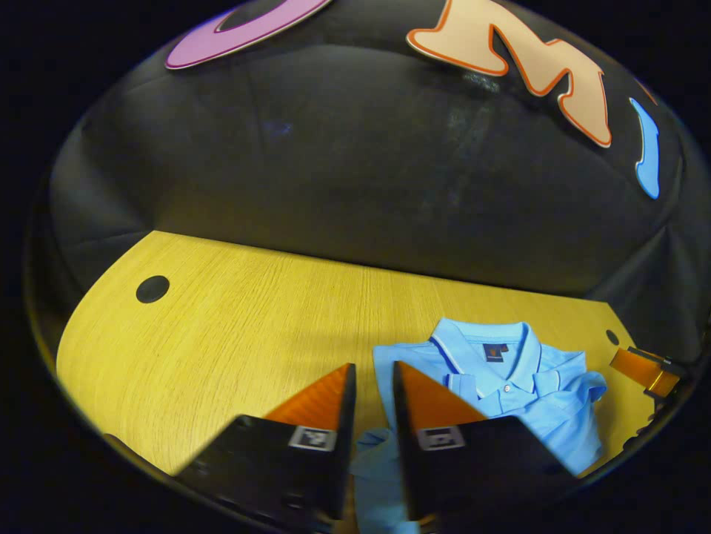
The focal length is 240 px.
> Range to the spot at pixel (257, 261)?
11.6 inches
> What is the distance between the camera and the spot at pixel (497, 121)?
6.8 inches
> Between the spot at pixel (361, 159) and the spot at pixel (189, 220), what's the distance?
10.1 inches
> Find the depth of the spot at pixel (189, 220).
10.8 inches
> Between the spot at pixel (496, 230) and the spot at pixel (361, 159), which is at greater depth?
the spot at pixel (496, 230)
> Checking: how far is the spot at pixel (341, 196) from my camera right now?
9.9 inches
> Distance of the spot at pixel (241, 188) from the lens?
9.5 inches
> What is the direct line distance between the spot at pixel (496, 230) and the spot at pixel (497, 121)?
6.4 inches
